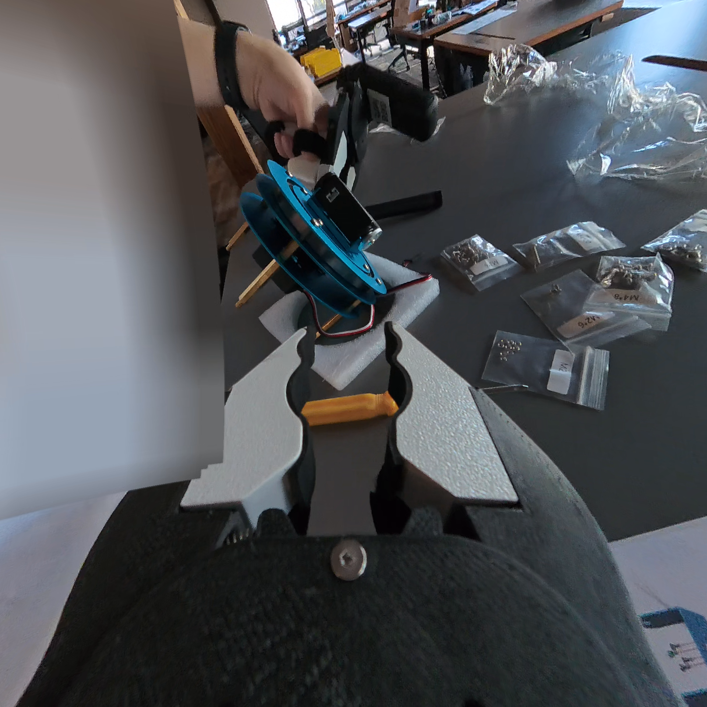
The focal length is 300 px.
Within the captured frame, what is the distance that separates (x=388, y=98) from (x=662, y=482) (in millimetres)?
395

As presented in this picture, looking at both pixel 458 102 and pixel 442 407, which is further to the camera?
pixel 458 102

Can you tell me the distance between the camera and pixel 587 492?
140mm

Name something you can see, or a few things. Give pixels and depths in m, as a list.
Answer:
- dark grey bench (478, 172): 0.336 m

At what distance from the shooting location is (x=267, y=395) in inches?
3.60

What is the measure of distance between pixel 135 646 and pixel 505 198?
365mm

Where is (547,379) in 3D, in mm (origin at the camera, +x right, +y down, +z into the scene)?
(115, 15, 176)

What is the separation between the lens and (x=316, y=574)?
0.049 metres

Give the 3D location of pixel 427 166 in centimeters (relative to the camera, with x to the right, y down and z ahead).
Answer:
(9.5, -24.0, 38.1)

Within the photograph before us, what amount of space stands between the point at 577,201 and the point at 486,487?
0.304 meters

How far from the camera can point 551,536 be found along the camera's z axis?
0.057 m

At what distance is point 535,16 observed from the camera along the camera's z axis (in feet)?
6.948

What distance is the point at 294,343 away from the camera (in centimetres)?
11.7

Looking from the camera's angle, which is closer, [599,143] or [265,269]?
[265,269]

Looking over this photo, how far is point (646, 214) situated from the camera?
0.229m

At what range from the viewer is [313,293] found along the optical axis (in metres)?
0.192

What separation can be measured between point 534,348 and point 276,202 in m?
0.184

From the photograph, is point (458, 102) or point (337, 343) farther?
point (458, 102)
